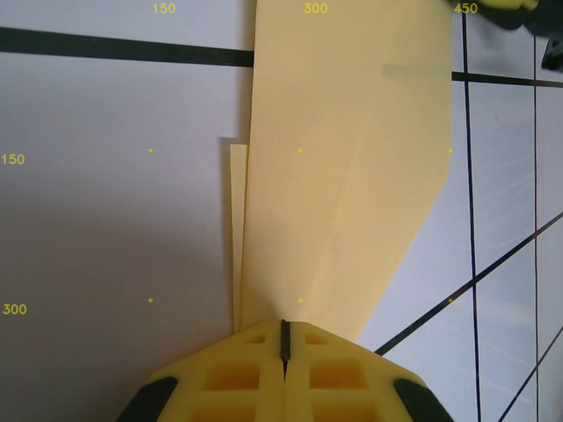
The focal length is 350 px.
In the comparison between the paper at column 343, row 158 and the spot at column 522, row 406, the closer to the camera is the paper at column 343, row 158.
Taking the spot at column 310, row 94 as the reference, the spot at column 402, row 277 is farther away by 1.4 inches.
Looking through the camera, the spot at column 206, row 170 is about 3.2 inches away.
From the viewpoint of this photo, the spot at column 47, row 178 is 2.4 inches away.
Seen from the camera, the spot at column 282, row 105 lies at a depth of 3.7 inches.
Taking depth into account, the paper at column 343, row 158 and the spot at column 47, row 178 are 3.1 inches apart.
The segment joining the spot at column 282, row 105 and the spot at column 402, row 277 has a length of 3.2 inches.
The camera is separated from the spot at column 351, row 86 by 4.4 inches.
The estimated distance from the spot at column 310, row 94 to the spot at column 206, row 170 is 1.6 inches.
